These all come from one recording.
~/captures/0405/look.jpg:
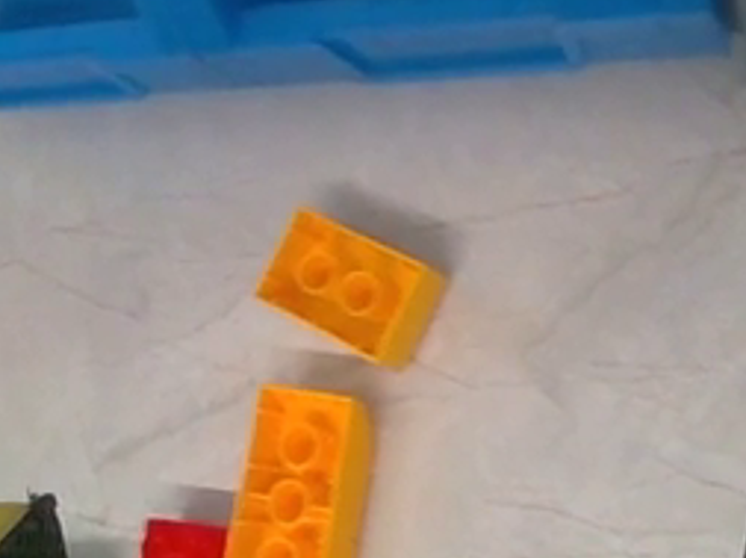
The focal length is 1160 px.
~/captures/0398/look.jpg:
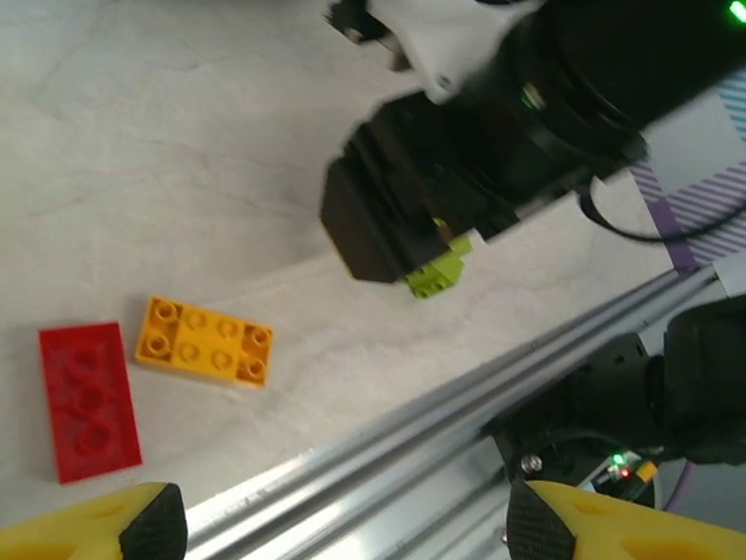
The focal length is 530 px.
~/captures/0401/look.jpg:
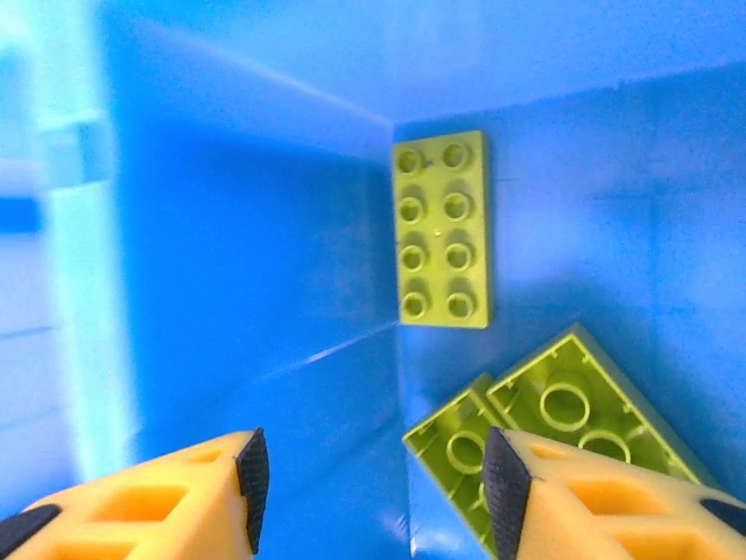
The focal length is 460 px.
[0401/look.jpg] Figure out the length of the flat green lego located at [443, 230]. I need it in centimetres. A ruler laid along the flat green lego located at [443, 230] would read about 6.3 cm.
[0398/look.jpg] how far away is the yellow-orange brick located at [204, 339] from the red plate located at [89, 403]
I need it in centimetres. As the crow flies, the red plate located at [89, 403] to the yellow-orange brick located at [204, 339] is 5.8 cm.
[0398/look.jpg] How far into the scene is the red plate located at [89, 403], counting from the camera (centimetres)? The distance from the camera to the red plate located at [89, 403] is 22.0 cm.
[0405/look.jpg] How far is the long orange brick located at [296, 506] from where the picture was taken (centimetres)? The camera's distance to the long orange brick located at [296, 506] comes out to 32.9 cm.
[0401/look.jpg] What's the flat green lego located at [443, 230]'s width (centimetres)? In reality, the flat green lego located at [443, 230] is 3.2 cm wide.
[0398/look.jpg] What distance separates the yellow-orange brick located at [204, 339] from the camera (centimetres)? Along the camera's viewing axis, the yellow-orange brick located at [204, 339] is 25.3 cm out.
